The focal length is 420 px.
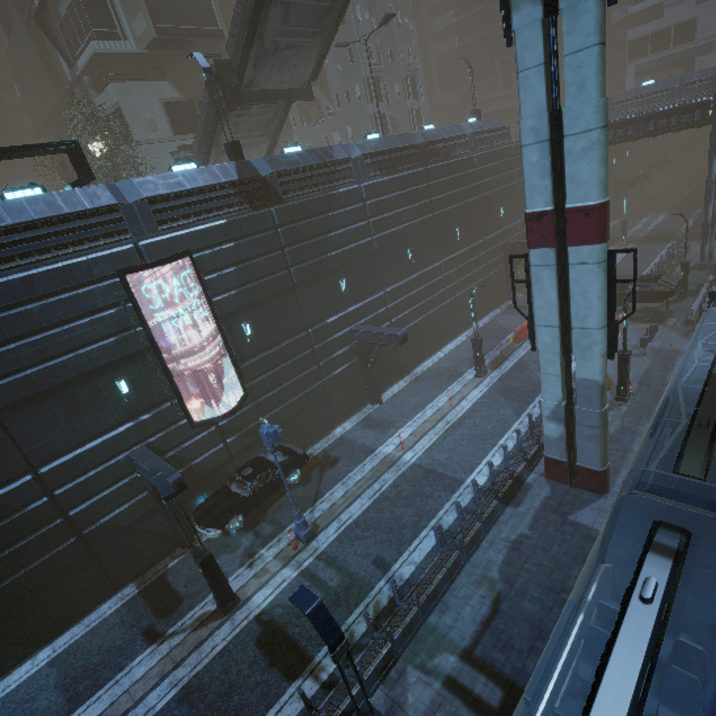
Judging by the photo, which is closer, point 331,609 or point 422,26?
point 331,609

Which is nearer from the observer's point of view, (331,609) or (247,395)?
(331,609)

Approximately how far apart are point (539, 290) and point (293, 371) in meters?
12.3

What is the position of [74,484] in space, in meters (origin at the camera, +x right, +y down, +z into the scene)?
(-9.91, 4.44, 15.09)

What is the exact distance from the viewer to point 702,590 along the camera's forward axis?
7.59m

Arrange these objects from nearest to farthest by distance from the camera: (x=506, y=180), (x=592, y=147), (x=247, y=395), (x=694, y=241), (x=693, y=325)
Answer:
(x=592, y=147) → (x=247, y=395) → (x=693, y=325) → (x=506, y=180) → (x=694, y=241)

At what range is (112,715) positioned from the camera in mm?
12313

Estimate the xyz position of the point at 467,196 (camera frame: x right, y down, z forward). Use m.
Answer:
(7.85, -11.53, 29.71)

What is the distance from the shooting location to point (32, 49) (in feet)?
124

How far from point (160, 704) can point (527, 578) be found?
1140 centimetres

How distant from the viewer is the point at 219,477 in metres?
19.1

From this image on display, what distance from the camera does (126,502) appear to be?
16.4 m

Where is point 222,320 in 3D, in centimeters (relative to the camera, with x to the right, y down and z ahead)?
(-582, -161, 1837)

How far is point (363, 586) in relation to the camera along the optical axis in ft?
45.9

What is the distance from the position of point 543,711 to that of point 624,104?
172ft

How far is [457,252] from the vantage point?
2992 cm

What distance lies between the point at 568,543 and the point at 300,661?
911cm

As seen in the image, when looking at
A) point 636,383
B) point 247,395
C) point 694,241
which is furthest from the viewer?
point 694,241

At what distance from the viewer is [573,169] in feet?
36.0

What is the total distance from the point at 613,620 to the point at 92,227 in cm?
1855

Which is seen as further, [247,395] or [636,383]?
[636,383]

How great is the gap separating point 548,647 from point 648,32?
78666 mm

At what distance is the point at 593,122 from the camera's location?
33.6ft
